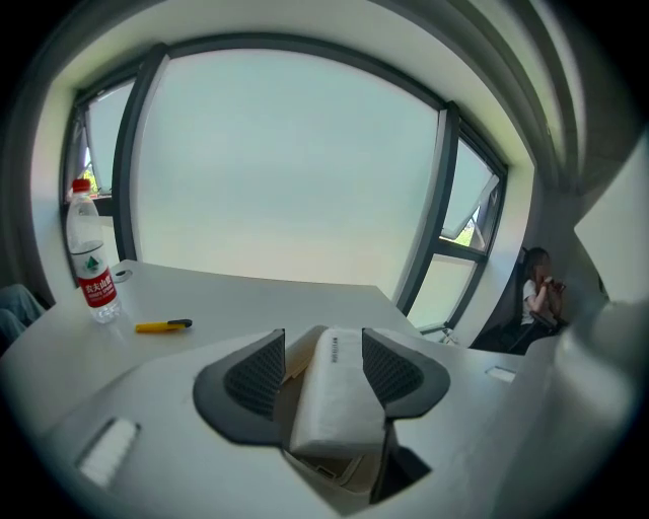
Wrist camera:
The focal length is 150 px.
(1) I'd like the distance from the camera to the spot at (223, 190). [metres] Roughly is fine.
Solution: approximately 0.57 metres
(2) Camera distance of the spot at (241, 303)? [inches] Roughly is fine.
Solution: approximately 11 inches
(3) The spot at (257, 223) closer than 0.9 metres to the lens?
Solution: yes
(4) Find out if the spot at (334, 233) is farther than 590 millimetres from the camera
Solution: yes
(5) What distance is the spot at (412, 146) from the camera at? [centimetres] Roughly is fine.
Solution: approximately 66 centimetres
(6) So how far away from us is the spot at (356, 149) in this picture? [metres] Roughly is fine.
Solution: approximately 0.62 metres
